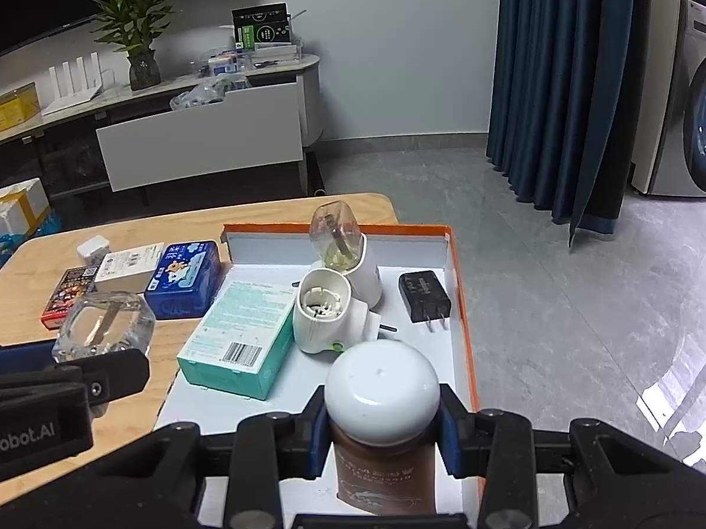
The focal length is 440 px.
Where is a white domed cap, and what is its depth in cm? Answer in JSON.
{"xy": [382, 390], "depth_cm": 10.4}
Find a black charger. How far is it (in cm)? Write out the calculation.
Location: (425, 299)
Endpoints: (405, 306), (445, 291)
Size in pixels = √((445 - 405)² + (306 - 291)²) = 43 px
Physical size ≈ 3.7 cm
Distance from the camera = focal length × physical size / size in pixels = 440 × 3.7 / 43 = 37.9 cm
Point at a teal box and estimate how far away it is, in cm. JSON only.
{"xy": [237, 337], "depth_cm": 31.9}
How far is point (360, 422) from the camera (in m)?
0.10
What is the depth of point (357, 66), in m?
1.50
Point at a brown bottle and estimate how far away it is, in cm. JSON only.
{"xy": [384, 478], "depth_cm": 11.7}
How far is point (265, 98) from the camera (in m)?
1.08
